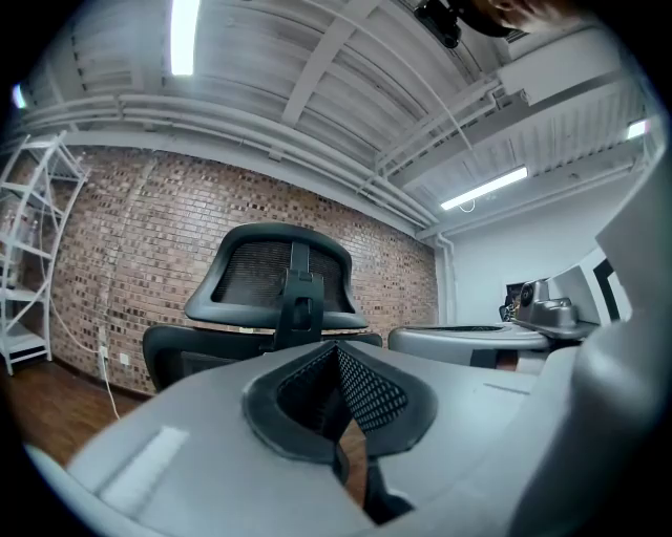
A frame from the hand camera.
From where this photo was taken, how far away is the surface at (482, 276)?
Measured from the camera, the surface at (482, 276) is 2.20 metres away.
From where this photo was taken, how far away is the surface at (418, 262)?
Measured from the camera, the surface at (418, 262) is 2.78 metres away.
From where this photo was taken, how far away is the surface at (376, 205)?
Measured from the camera, the surface at (376, 205) is 2.38 metres away.
From where this photo was taken, how far away is the surface at (315, 152)?
Measured from the camera, the surface at (315, 152) is 1.57 metres away.
From where this photo was taken, how far away is the surface at (475, 307)?
Measured from the camera, the surface at (475, 307) is 2.21 metres away.
